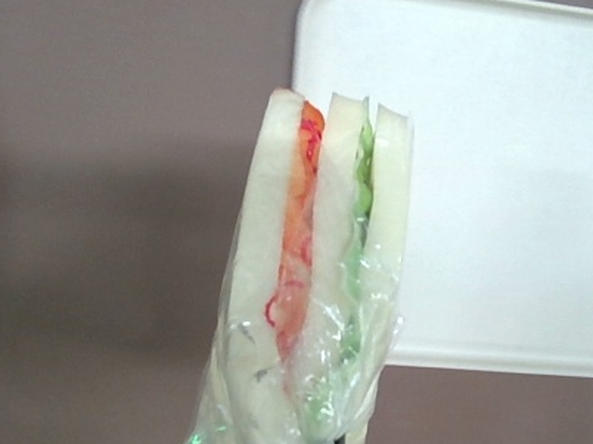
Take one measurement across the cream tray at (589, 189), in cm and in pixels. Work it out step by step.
Physical size ≈ 27.2 cm
Edges: (516, 372), (571, 7)
Size in the image = sqrt((571 - 516)^2 + (372 - 7)^2) = 369 px
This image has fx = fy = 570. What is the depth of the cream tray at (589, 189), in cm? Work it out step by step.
Depth = focal length * physical size / size in the image = 570 * 27.2 / 369 = 42.0 cm
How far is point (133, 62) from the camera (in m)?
0.371
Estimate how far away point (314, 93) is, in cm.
38.4
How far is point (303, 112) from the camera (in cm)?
17.0
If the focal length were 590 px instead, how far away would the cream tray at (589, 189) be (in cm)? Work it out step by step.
Depth = focal length * physical size / size in the image = 590 * 27.2 / 369 = 43.5 cm
